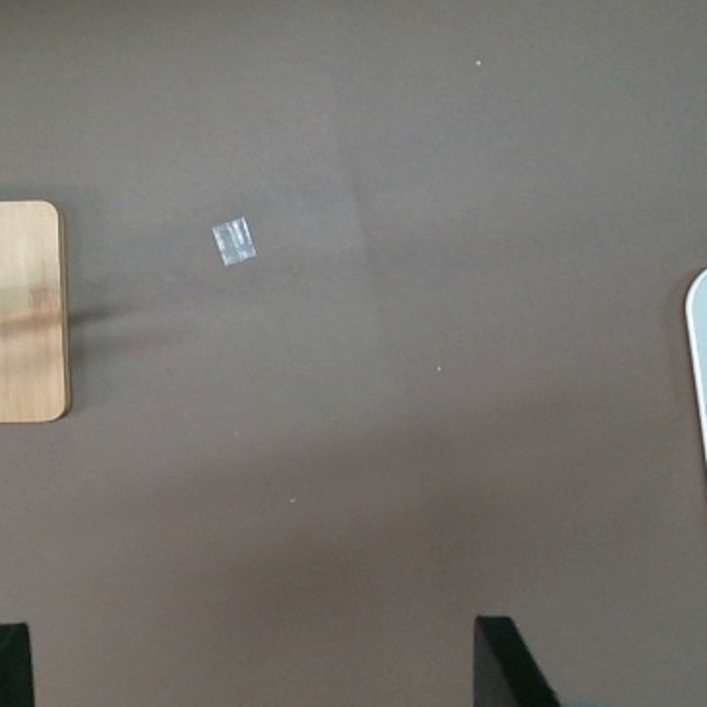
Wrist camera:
Prompt: The gripper needs to line up with the small pale scrap @ [235, 243]; what side-to-side move does that take?
A. 4.0 centimeters to the left B. 4.0 centimeters to the right
Response: A

Prompt: how far is the small pale scrap @ [235, 243] in front of gripper along the direction its pointing
A. 38.7 centimeters B. 84.8 centimeters C. 125.5 centimeters D. 57.2 centimeters
Response: A

Prompt: wrist cam: the small pale scrap @ [235, 243] above or below the jaws' center line, how far
A. 10.8 centimeters down B. 10.8 centimeters up
Response: B

